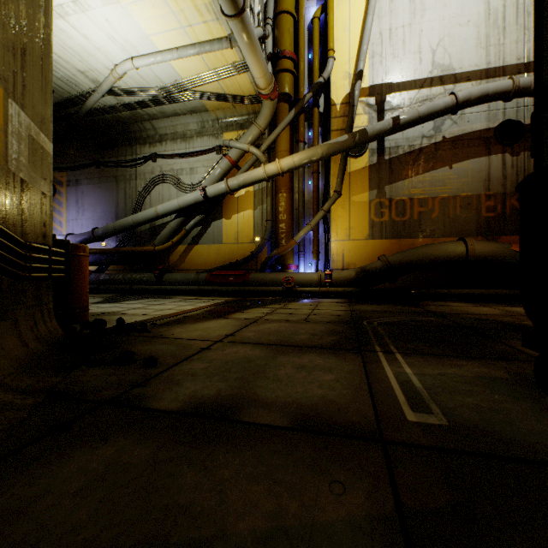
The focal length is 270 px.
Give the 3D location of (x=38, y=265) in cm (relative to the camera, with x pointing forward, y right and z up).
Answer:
(228, -196, 7)

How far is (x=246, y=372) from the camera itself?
2080 mm

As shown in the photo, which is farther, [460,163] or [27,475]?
[460,163]

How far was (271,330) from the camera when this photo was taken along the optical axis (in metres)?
3.58

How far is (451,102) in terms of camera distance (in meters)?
8.05

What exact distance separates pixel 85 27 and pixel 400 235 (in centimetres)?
1087

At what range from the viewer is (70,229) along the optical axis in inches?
512

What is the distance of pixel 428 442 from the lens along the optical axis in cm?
121

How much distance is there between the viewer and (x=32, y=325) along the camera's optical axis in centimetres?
230

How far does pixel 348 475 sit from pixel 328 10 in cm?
1343

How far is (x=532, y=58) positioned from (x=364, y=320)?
35.7ft

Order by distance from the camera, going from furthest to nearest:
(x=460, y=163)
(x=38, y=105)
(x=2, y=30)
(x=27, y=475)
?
(x=460, y=163)
(x=38, y=105)
(x=2, y=30)
(x=27, y=475)

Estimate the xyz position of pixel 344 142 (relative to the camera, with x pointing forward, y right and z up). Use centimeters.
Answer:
(878, 226, 421)

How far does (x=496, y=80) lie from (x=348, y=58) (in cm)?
486

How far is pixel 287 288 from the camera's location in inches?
341

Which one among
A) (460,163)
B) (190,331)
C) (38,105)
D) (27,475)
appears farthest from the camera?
(460,163)

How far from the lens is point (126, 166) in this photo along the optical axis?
12164mm

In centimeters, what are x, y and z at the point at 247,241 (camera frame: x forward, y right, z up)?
(1087, -107, 131)

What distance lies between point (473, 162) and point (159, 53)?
1021 cm

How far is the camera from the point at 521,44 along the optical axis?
341 inches

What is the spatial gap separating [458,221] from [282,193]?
605cm

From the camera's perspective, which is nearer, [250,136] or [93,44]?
[93,44]

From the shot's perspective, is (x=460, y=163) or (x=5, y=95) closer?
(x=5, y=95)
